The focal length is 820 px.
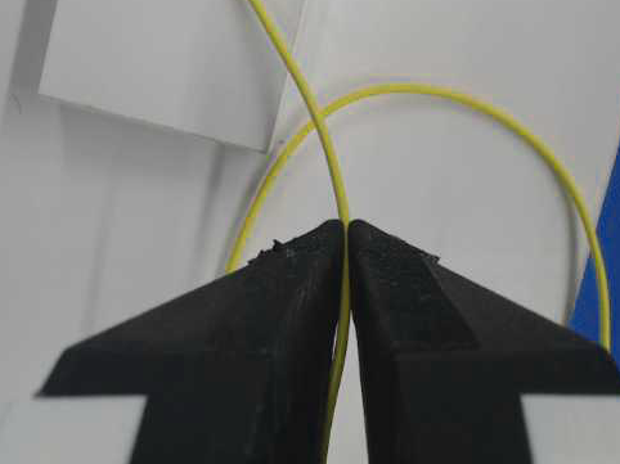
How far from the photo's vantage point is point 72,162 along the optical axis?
205 millimetres

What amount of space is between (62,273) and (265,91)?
0.233 ft

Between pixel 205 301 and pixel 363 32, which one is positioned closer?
pixel 205 301

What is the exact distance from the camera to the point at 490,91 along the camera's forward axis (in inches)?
8.16

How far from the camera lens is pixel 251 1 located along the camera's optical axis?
0.177 m

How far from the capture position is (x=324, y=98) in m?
0.207

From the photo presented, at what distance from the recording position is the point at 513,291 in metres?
0.217

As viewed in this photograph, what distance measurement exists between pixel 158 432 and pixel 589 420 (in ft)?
0.116

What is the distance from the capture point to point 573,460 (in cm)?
6.4

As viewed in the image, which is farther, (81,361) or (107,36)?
(107,36)

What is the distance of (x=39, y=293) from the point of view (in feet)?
0.688

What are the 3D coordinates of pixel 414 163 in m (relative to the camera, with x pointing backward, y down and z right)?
(-0.210, -0.018, 0.027)

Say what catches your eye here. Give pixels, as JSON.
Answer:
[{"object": "yellow solder", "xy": [311, 127]}]

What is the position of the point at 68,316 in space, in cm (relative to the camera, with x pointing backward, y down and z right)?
(-21.1, 2.2, -6.1)

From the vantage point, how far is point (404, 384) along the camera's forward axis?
0.238 ft

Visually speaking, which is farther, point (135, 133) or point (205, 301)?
point (135, 133)

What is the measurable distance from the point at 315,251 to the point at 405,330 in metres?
0.046

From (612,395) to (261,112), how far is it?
131 mm
